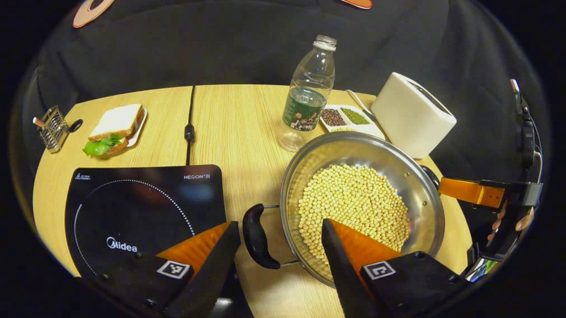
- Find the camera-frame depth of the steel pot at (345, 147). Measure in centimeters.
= 28.0
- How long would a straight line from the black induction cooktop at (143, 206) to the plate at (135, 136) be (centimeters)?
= 18.6
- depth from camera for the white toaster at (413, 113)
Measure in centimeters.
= 31.8
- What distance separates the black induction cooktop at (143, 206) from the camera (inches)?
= 6.3
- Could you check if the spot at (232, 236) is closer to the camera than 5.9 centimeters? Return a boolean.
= False
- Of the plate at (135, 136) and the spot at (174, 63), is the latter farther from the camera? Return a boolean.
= True
